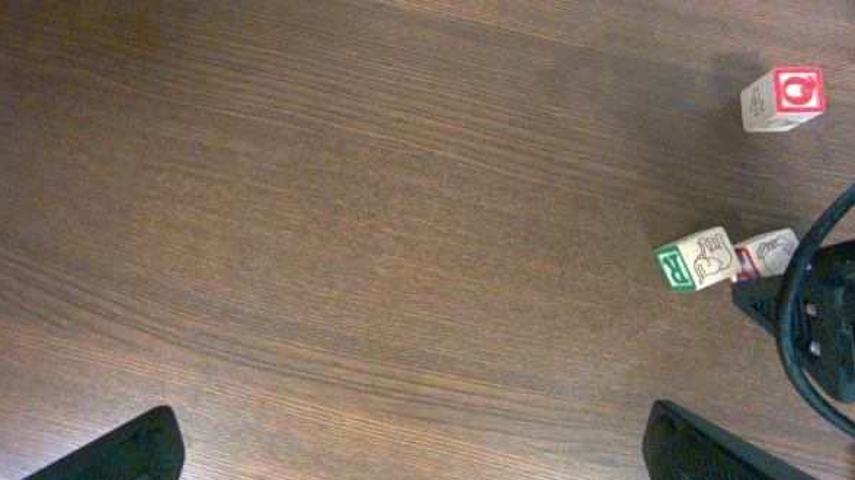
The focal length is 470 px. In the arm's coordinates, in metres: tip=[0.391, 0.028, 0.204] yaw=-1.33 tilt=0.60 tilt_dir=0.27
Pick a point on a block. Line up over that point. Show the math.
Block: at (783, 99)
Spot straight below the gripper: (420, 363)
Offset right in the image ≈ 0.227 m
Offset up in the image ≈ 0.165 m
Image right, in the arm's axes = (cos(yaw), sin(yaw)) = (cos(-1.33), sin(-1.33)) = (0.238, -0.971)
Image up, in the arm's axes = (-sin(yaw), cos(yaw)) = (0.971, 0.238)
Move = offset right × image right + offset up × image up = 0.227 × (0.238, -0.971) + 0.165 × (0.971, 0.238) = (0.214, -0.181) m
Target = tip + move = (0.391, 0.028) + (0.214, -0.181) = (0.605, -0.153) m
Distance to move = √(0.214² + (-0.181)²) = 0.280 m
Lined up before moving (within 0.02 m)? 0.280 ≥ 0.02, so no
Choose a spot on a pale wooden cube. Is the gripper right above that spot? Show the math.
Pale wooden cube: at (762, 252)
Spot straight below the gripper: (420, 363)
Offset right in the image ≈ 0.210 m
Offset up in the image ≈ 0.069 m
Image right, in the arm's axes = (cos(yaw), sin(yaw)) = (cos(-1.33), sin(-1.33)) = (0.238, -0.971)
Image up, in the arm's axes = (-sin(yaw), cos(yaw)) = (0.971, 0.238)
Move = offset right × image right + offset up × image up = 0.210 × (0.238, -0.971) + 0.069 × (0.971, 0.238) = (0.117, -0.187) m
Target = tip + move = (0.391, 0.028) + (0.117, -0.187) = (0.508, -0.159) m
Distance to move = √(0.117² + (-0.187)²) = 0.221 m
Lined up (within 0.02 m)? 0.221 ≥ 0.02, so no
